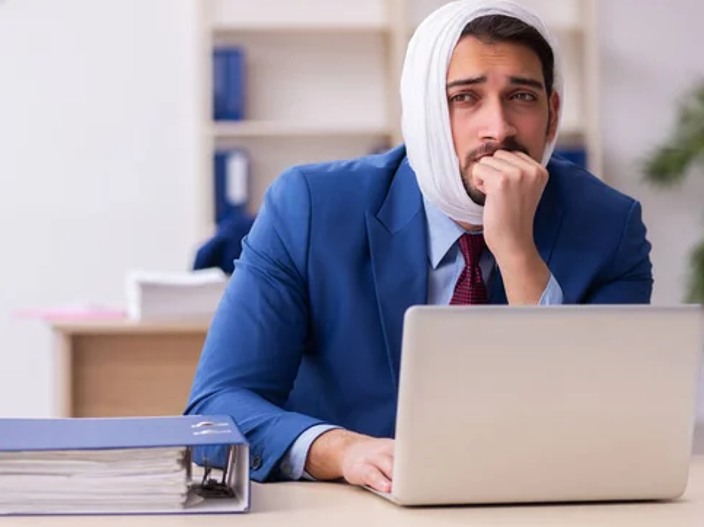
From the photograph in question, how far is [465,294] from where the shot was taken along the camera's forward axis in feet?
6.12

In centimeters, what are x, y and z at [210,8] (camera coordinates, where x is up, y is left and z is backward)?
(104, 57, -555)

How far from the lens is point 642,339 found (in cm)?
127

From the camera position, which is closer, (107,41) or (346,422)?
(346,422)

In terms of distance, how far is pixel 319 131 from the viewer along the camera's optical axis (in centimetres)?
542

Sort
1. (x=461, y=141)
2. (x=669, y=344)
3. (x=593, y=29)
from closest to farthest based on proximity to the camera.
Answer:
(x=669, y=344)
(x=461, y=141)
(x=593, y=29)

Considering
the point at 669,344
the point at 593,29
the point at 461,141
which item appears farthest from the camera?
the point at 593,29

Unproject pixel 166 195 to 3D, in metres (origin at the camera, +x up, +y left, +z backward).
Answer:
(0.28, 0.76, -5.66)

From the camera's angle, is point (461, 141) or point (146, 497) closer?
point (146, 497)

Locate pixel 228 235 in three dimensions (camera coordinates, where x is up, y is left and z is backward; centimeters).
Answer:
(8, 34, -380)

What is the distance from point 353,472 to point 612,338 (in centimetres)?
33

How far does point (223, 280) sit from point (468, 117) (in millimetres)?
1745

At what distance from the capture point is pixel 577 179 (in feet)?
6.47

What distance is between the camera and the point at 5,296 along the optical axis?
5.65m

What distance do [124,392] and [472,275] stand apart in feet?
5.92

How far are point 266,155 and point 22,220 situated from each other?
103cm

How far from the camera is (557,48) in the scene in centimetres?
190

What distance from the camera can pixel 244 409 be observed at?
1655mm

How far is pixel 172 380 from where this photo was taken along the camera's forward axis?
3.51m

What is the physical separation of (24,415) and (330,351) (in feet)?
13.1

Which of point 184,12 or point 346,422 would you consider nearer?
point 346,422

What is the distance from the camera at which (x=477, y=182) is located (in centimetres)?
183

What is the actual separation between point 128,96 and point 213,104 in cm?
40
